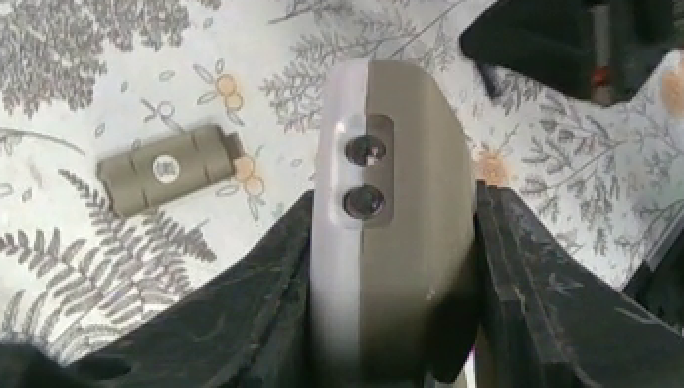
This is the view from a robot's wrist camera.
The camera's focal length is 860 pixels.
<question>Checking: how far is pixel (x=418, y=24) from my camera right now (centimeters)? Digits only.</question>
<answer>45.8</answer>
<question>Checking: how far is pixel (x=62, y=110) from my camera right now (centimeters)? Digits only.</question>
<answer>33.4</answer>
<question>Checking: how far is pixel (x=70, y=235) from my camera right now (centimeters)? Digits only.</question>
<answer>32.9</answer>
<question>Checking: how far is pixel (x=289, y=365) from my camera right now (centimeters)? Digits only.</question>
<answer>8.6</answer>
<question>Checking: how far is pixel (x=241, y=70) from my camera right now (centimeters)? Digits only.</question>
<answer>38.5</answer>
